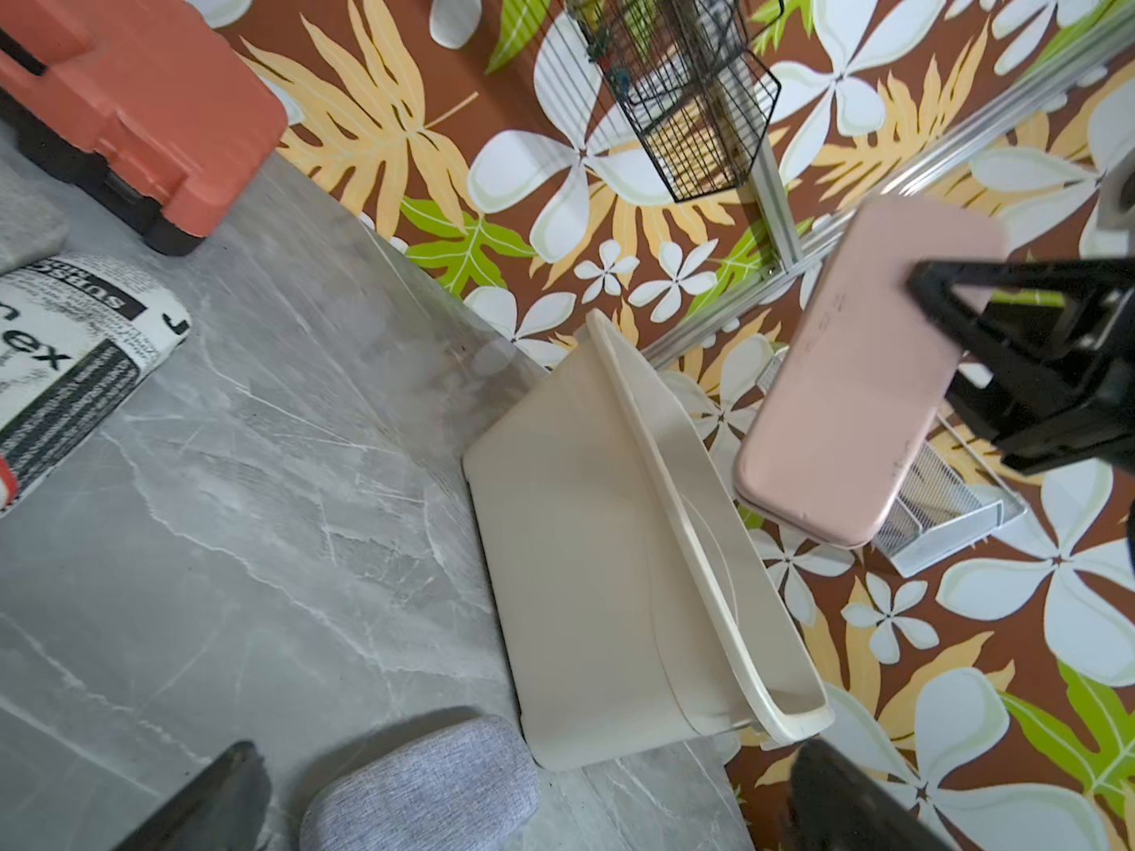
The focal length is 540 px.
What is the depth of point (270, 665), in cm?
26.4
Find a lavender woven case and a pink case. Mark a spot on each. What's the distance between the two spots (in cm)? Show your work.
Lavender woven case: at (400, 829), depth ≈ 24.3 cm
Pink case: at (850, 405), depth ≈ 25.6 cm
Gap across the image ≈ 28.0 cm
Depth gap = 25.6 - 24.3 = 1.3 cm
Distance = √(gap across the image² + depth gap²) = √(28.0² + 1.3²) = 28.0 cm
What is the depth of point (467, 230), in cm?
66.8
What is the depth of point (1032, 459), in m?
0.259
